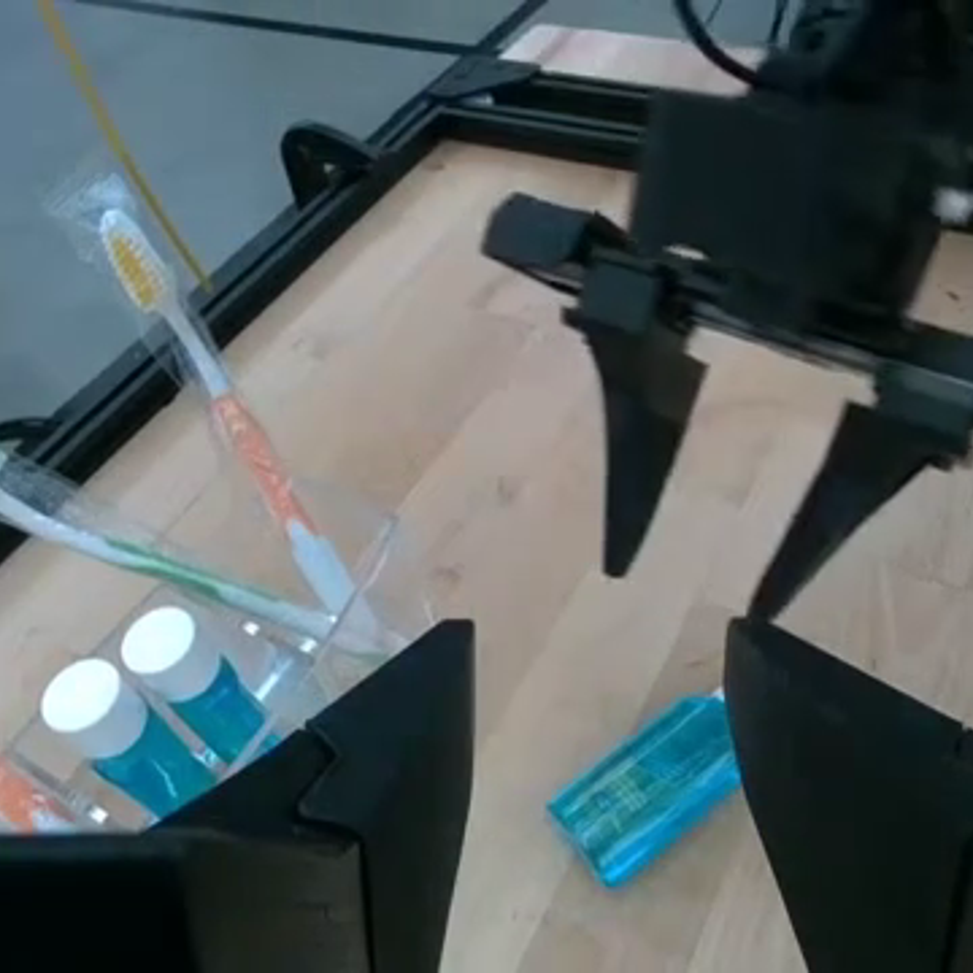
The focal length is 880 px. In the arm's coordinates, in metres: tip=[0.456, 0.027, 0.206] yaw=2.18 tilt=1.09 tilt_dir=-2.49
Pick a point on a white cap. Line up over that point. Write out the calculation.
White cap: at (90, 706)
Going straight down, the gripper lands: below the image
Gap right in the image: about -0.136 m
Gap up in the image: about 0.058 m
Image right, in the arm's axes = (cos(yaw), sin(yaw)) = (cos(2.18), sin(2.18)) = (-0.572, 0.820)
Image up, in the arm's axes = (-sin(yaw), cos(yaw)) = (-0.820, -0.572)
Move = gap right * image right + gap up * image up = -0.136 * (-0.572, 0.820) + 0.058 * (-0.820, -0.572) = (0.030, -0.145) m
New position = tip + move = (0.456, 0.027) + (0.030, -0.145) = (0.486, -0.118) m
Distance to move = sqrt(0.030^2 + (-0.145)^2) = 0.148 m
Lined up already (within 0.02 m)? 0.148 >= 0.02, so no
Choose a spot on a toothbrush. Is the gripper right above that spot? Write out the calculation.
Toothbrush: at (144, 274)
Going straight down, the gripper lands: below the image
Gap right in the image: about -0.126 m
Gap up in the image: about 0.167 m
Image right, in the arm's axes = (cos(yaw), sin(yaw)) = (cos(2.18), sin(2.18)) = (-0.572, 0.820)
Image up, in the arm's axes = (-sin(yaw), cos(yaw)) = (-0.820, -0.572)
Move = gap right * image right + gap up * image up = -0.126 * (-0.572, 0.820) + 0.167 * (-0.820, -0.572) = (-0.065, -0.199) m
New position = tip + move = (0.456, 0.027) + (-0.065, -0.199) = (0.391, -0.172) m
Distance to move = sqrt((-0.065)^2 + (-0.199)^2) = 0.209 m
Lined up (within 0.02 m)? 0.209 >= 0.02, so no
